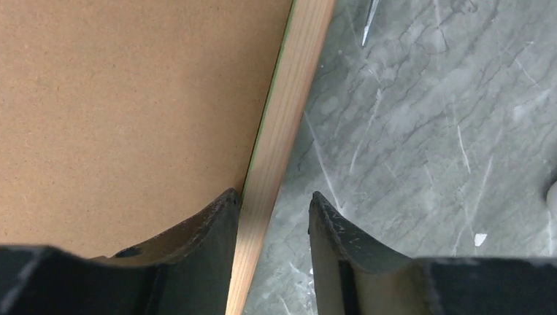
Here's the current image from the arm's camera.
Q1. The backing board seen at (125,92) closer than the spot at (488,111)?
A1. yes

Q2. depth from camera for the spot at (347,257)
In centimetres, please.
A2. 7.2cm

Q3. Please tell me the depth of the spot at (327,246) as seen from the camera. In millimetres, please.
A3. 83mm

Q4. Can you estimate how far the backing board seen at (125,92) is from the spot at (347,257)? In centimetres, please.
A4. 11.1cm

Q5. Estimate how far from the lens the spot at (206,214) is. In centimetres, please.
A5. 10.8cm

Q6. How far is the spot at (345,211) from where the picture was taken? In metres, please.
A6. 0.177m

